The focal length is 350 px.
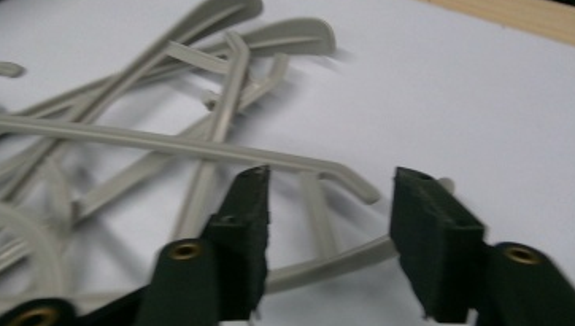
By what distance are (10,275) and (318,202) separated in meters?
0.16

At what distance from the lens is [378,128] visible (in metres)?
0.21

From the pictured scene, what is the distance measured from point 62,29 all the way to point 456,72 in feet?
1.05

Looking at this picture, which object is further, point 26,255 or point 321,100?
point 321,100

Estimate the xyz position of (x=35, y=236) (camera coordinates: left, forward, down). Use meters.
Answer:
(0.128, 0.177, 0.037)

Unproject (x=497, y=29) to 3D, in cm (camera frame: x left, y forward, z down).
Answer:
(-16.2, 26.0, -10.3)

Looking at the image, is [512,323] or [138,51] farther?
[138,51]

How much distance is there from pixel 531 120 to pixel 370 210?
12.0 cm

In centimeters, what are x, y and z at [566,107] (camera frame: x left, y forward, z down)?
(-17.4, 20.9, -3.5)

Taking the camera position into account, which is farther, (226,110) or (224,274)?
(226,110)

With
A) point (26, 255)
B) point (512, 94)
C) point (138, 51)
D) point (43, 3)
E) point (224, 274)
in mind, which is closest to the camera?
point (224, 274)

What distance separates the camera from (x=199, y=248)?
0.226 ft

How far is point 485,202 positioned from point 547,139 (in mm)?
62

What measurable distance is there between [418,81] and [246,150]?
0.13 m

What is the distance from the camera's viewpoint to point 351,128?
213mm

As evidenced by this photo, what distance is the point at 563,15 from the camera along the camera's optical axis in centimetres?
29.7

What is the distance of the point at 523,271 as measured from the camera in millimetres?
60

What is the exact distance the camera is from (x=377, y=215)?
178 millimetres

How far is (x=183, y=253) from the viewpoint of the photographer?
70 mm

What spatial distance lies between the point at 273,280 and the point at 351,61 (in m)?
0.17

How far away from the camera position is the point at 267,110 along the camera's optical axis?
8.93 inches

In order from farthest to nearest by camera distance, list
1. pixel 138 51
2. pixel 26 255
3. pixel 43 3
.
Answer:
pixel 43 3 → pixel 138 51 → pixel 26 255

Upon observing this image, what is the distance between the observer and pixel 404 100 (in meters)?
0.22
